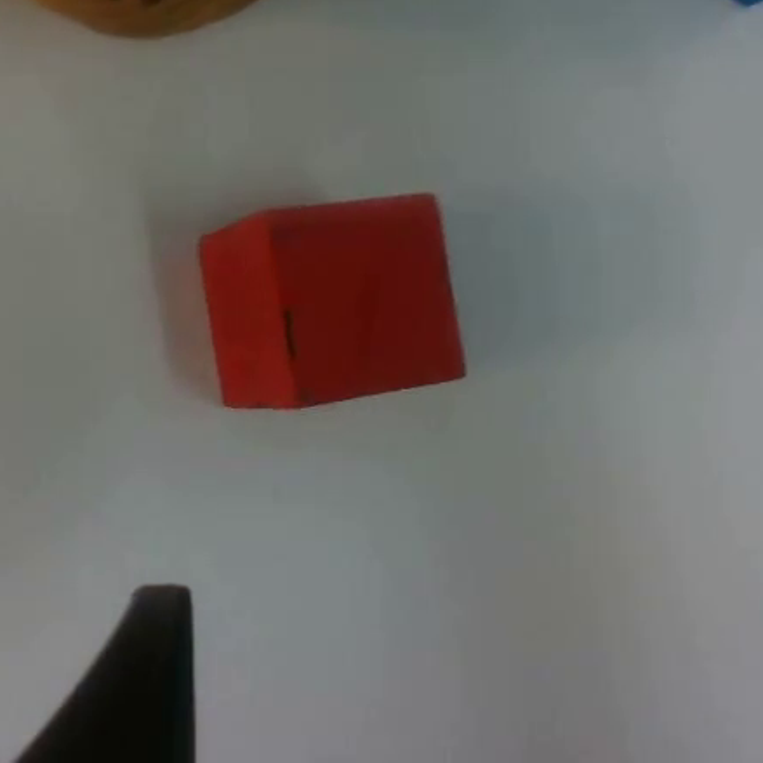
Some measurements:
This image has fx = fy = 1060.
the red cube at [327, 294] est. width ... 6.5 centimetres
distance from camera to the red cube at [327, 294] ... 25.4 centimetres
